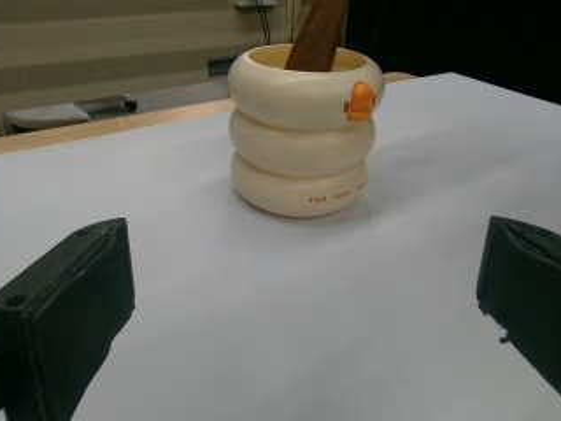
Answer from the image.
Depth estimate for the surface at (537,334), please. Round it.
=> Depth: 3 in.
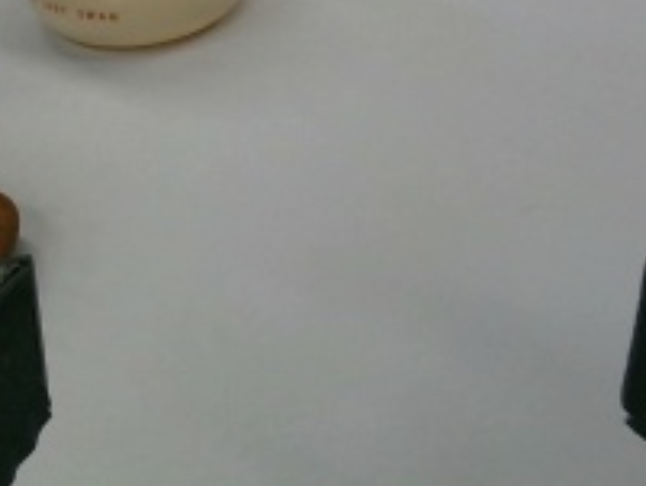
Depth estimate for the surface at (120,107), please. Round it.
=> Depth: 11 in.
